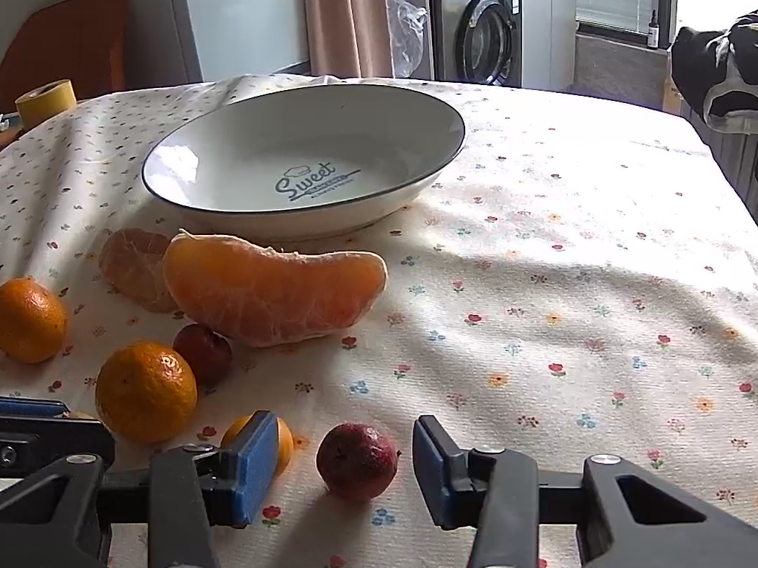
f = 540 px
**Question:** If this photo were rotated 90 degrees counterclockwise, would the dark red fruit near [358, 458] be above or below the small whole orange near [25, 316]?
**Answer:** above

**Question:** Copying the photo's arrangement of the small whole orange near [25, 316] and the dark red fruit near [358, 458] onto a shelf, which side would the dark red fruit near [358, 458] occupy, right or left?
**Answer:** right

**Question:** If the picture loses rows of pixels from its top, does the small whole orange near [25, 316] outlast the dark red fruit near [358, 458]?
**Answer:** no

